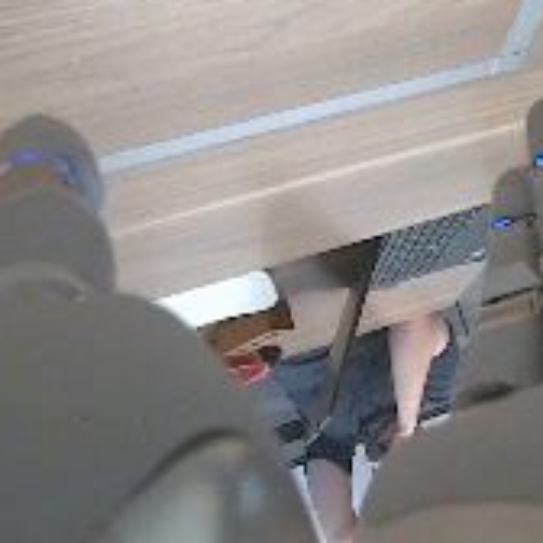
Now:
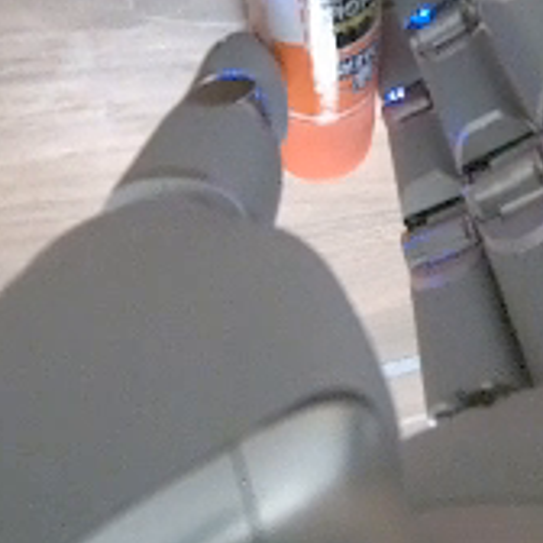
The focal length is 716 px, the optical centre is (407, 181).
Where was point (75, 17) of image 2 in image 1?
out of view
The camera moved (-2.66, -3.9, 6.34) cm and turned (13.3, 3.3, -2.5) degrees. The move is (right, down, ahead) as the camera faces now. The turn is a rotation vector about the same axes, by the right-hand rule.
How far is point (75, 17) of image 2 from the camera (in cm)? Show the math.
Match in image 1: out of view, so can't triangulate
Depth ~ 14.9 cm
